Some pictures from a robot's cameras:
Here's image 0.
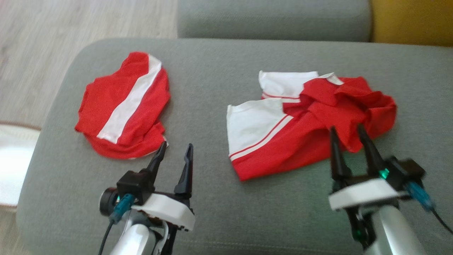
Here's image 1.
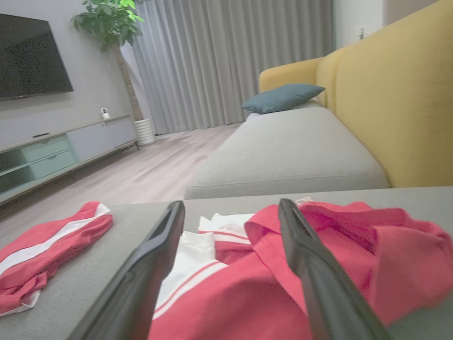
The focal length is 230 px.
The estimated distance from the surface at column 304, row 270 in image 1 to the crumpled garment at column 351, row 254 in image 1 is 16.0 centimeters.
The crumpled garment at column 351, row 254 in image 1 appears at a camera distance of 20.2 centimeters.
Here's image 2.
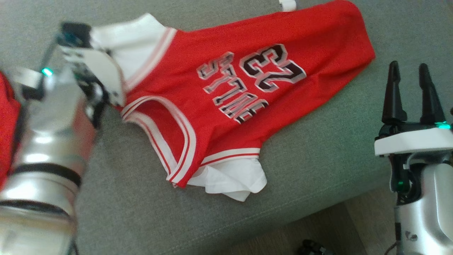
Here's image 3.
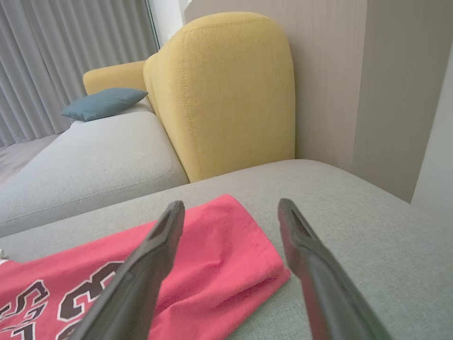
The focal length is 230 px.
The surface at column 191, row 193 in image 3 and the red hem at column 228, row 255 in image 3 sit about 20.8 centimeters from each other.
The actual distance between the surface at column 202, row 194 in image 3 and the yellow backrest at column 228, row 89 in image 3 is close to 25.8 centimeters.
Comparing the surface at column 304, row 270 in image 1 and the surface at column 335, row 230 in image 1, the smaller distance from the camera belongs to the surface at column 304, row 270 in image 1.
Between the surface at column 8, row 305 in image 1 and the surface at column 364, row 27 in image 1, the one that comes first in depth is the surface at column 8, row 305 in image 1.
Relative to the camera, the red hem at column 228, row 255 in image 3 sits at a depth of 24.0 centimeters.
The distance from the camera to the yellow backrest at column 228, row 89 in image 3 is 53.7 centimeters.
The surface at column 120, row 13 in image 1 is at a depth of 307.0 centimeters.
